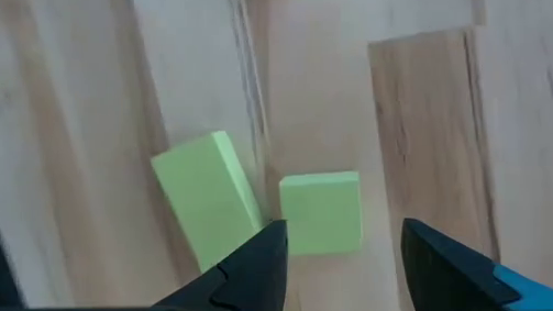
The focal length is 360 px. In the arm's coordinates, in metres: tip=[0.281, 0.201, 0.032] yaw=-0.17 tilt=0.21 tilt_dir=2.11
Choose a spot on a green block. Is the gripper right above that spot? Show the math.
Green block: at (201, 177)
Spot straight below the gripper: (353, 203)
Gap right in the image ~ -0.060 m
Gap up in the image ~ 0.010 m
Image right, in the arm's axes = (cos(yaw), sin(yaw)) = (cos(-0.17), sin(-0.17)) = (0.986, -0.169)
Image up, in the arm's axes = (-sin(yaw), cos(yaw)) = (0.169, 0.986)
Move = gap right * image right + gap up * image up = -0.060 * (0.986, -0.169) + 0.010 * (0.169, 0.986) = (-0.057, 0.020) m
New position = tip + move = (0.281, 0.201) + (-0.057, 0.020) = (0.224, 0.221) m
Distance to move = sqrt((-0.057)**2 + 0.020**2) = 0.060 m
Lined up (within 0.02 m)? 0.060 >= 0.02, so no
